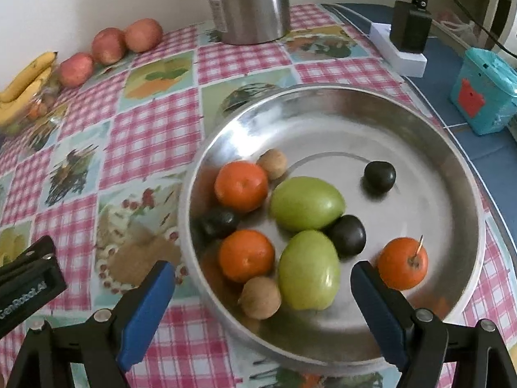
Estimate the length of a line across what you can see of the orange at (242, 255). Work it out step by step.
Physical size ≈ 3.6 cm
Edge pixels: (219, 265), (271, 244)
Apparent size = √((271 − 219)² + (265 − 244)²) = 56 px
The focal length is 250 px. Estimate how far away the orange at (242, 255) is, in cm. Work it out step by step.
Distance = focal length × physical size ÷ apparent size = 250 × 3.6 ÷ 56 = 16.1 cm
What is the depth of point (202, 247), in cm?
16.3
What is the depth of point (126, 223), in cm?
20.7
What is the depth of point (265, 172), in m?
0.197
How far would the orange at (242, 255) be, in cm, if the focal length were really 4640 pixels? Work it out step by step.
Distance = focal length × physical size ÷ apparent size = 4640 × 3.6 ÷ 56 = 298.3 cm
